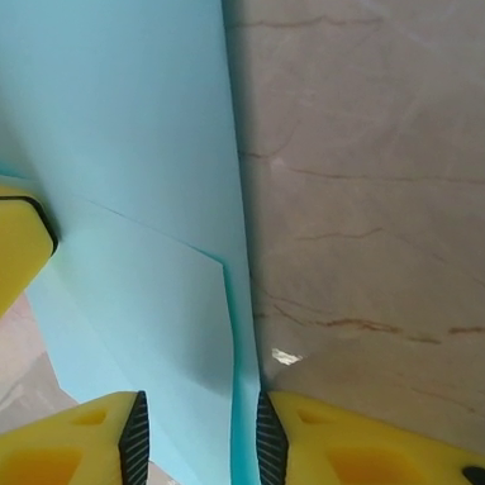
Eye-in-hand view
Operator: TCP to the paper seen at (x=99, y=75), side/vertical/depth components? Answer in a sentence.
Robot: That's 1.7 cm to the left, 5.9 cm up and 1.8 cm forward.
